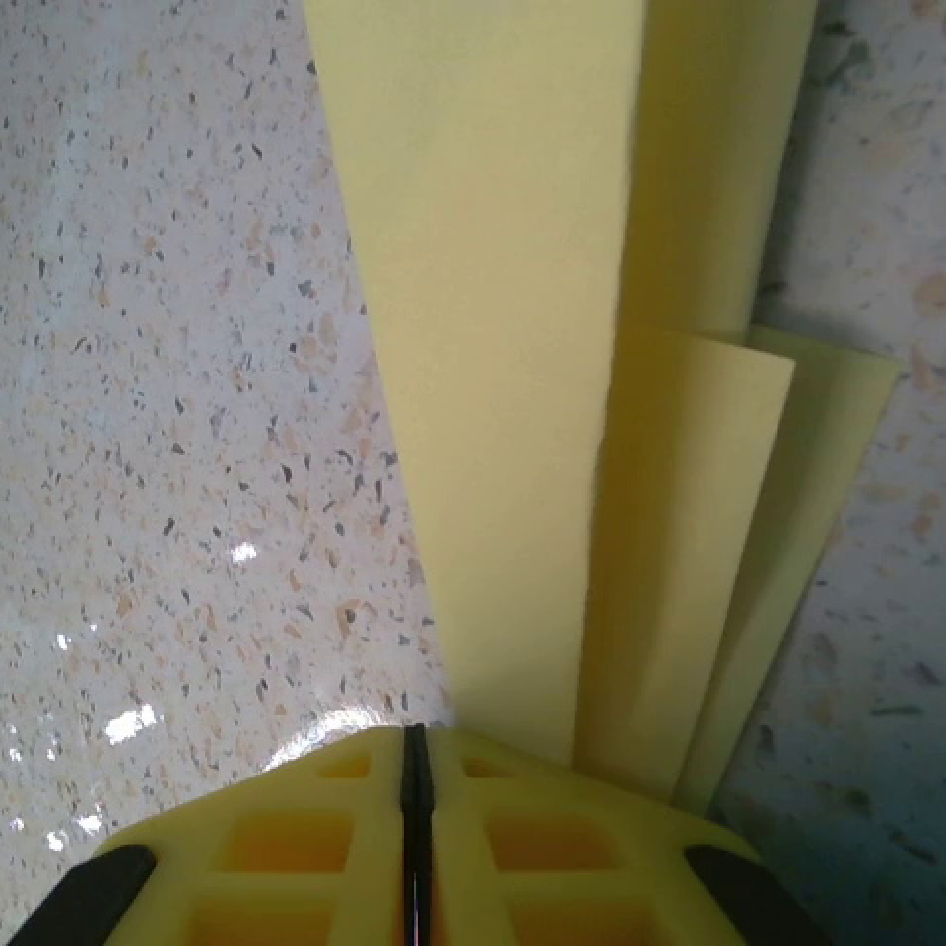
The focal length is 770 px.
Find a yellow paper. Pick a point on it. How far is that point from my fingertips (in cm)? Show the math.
Where the fingertips would meet: pixel (418, 767), depth ≈ 9.3 cm
Yellow paper: pixel (840, 393), depth ≈ 6.4 cm
Forward = object depth - fingertip depth = 6.4 - 9.3 = -2.9 cm
Right of the fingertips ≈ 3.5 cm
Down from the fingertips ≈ -4.2 cm
Total distance = sqrt(forward^2 + right^2 + down^2) = sqrt((-2.9)^2 + 3.5^2 + (-4.2)^2) = 6.2 cm
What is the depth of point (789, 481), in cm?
6.7
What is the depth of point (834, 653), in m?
0.07
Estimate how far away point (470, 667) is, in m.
0.09
